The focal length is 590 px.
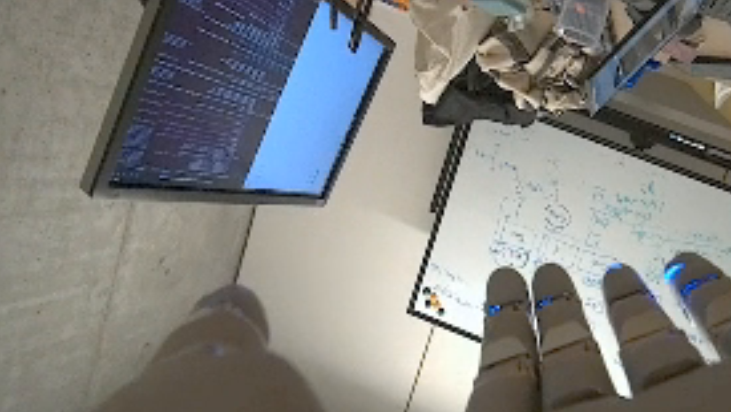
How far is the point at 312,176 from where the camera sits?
129.4 cm

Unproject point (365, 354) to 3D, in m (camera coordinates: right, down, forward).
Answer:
(0.016, 0.598, 2.540)

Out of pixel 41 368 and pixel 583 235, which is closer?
pixel 41 368

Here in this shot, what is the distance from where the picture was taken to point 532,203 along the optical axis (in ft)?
6.605

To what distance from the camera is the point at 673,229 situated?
1.857 meters

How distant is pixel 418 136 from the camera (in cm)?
246.2

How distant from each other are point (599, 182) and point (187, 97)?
1.495 metres

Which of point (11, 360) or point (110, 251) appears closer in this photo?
point (11, 360)

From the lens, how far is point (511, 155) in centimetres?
204.2

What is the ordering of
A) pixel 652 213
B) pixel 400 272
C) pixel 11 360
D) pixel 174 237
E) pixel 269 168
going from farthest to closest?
1. pixel 400 272
2. pixel 174 237
3. pixel 652 213
4. pixel 11 360
5. pixel 269 168

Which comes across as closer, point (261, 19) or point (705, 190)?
point (261, 19)

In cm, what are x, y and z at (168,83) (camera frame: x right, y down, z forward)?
(-24.4, -14.1, 82.8)

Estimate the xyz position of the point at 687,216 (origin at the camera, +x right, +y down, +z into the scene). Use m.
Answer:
(1.090, 0.032, 1.843)

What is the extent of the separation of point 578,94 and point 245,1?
98.0 centimetres

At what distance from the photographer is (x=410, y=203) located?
8.131 ft

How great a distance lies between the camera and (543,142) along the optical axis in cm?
200.2

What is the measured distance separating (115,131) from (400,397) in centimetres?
194.8

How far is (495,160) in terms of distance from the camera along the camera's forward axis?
2061mm

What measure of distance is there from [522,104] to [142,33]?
0.965m

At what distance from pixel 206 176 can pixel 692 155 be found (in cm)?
163.9

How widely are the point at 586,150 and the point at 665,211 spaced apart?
1.086ft

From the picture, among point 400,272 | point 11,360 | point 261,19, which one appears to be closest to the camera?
point 261,19

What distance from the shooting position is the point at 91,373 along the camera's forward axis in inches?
78.00
